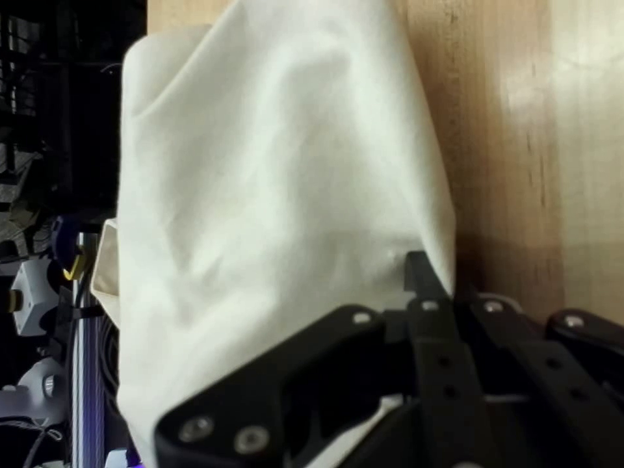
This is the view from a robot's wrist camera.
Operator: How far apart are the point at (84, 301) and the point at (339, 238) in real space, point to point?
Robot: 21.9 in
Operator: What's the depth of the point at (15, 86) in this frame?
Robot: 125.1 in
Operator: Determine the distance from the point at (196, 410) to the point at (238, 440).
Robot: 0.4 in
